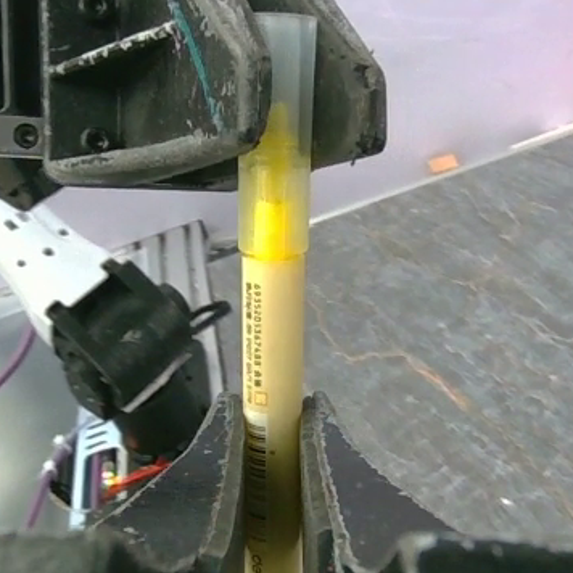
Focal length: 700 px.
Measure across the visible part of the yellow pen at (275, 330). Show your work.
Actual size ≈ 1.1 cm
Edge pixels: (244, 329), (303, 331)
Size in the image = √((303 - 244)² + (331 - 329)²) = 59 px
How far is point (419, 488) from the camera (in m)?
0.448
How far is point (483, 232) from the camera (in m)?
0.625
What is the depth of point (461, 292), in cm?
57.5
